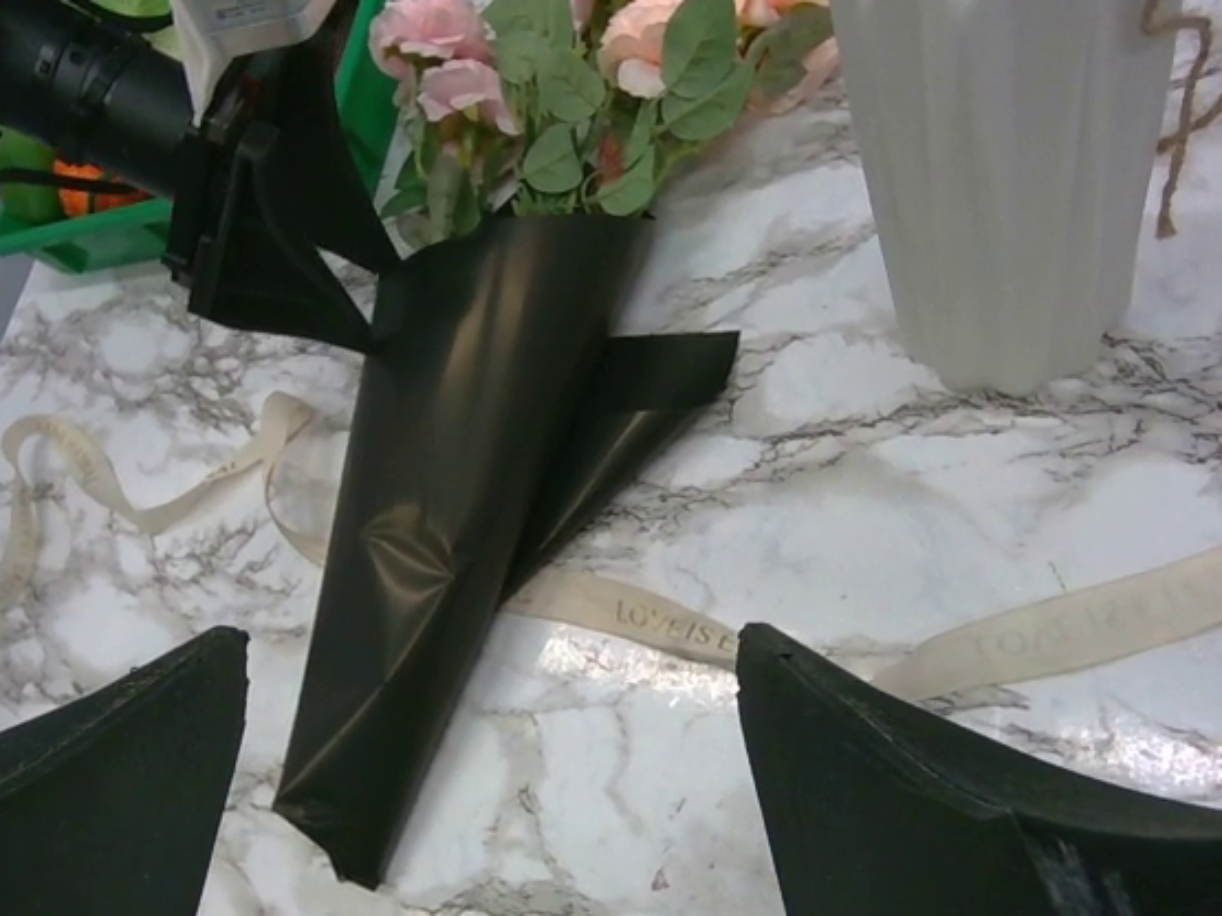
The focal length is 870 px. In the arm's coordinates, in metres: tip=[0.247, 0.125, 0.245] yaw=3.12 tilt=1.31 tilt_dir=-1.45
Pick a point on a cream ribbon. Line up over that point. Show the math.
Cream ribbon: pixel (1137, 613)
Going straight down, the gripper lands at: (791, 784)
Offset right in the image: about 0.127 m
Offset up in the image: about 0.048 m
Image right, in the arm's axes = (cos(yaw), sin(yaw)) = (cos(3.12), sin(3.12)) = (-1.000, 0.022)
Image up, in the arm's axes = (-sin(yaw), cos(yaw)) = (-0.022, -1.000)
Move = offset right * image right + offset up * image up = 0.127 * (-1.000, 0.022) + 0.048 * (-0.022, -1.000) = (-0.128, -0.045) m
Goal = tip + move = (0.247, 0.125) + (-0.128, -0.045) = (0.119, 0.080) m
Distance to move = sqrt((-0.128)^2 + (-0.045)^2) = 0.136 m
Lined up before the move (within 0.02 m)? 0.136 >= 0.02, so no
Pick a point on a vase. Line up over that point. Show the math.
Vase: pixel (1005, 111)
Going straight down, the gripper lands at: (791, 784)
Offset right in the image: about 0.107 m
Offset up in the image: about 0.135 m
Image right, in the arm's axes = (cos(yaw), sin(yaw)) = (cos(3.12), sin(3.12)) = (-1.000, 0.022)
Image up, in the arm's axes = (-sin(yaw), cos(yaw)) = (-0.022, -1.000)
Move = offset right * image right + offset up * image up = 0.107 * (-1.000, 0.022) + 0.135 * (-0.022, -1.000) = (-0.110, -0.133) m
Goal = tip + move = (0.247, 0.125) + (-0.110, -0.133) = (0.137, -0.008) m
Distance to move = sqrt((-0.110)^2 + (-0.133)^2) = 0.173 m
Lined up before the move (within 0.02 m)? 0.173 >= 0.02, so no
